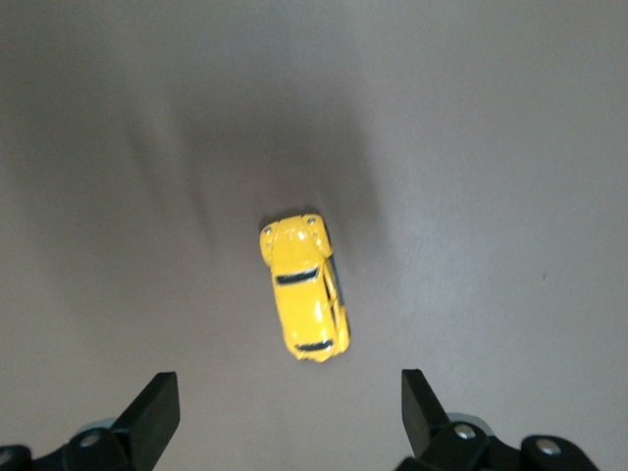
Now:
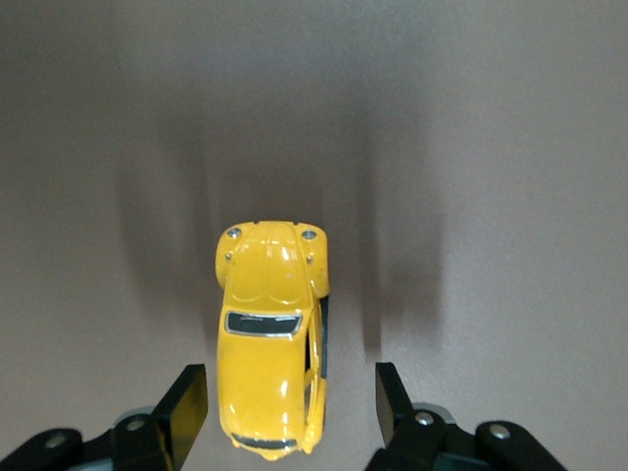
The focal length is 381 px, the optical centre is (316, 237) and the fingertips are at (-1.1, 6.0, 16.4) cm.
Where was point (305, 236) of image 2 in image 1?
[309, 222]
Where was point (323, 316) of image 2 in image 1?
[332, 267]
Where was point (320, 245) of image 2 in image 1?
[319, 225]
